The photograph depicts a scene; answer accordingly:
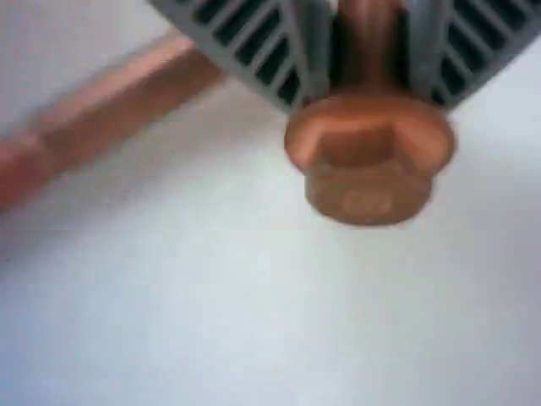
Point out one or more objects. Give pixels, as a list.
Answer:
- bolt (368, 161)

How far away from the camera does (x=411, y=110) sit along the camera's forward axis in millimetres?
68

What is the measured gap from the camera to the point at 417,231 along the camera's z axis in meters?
0.13
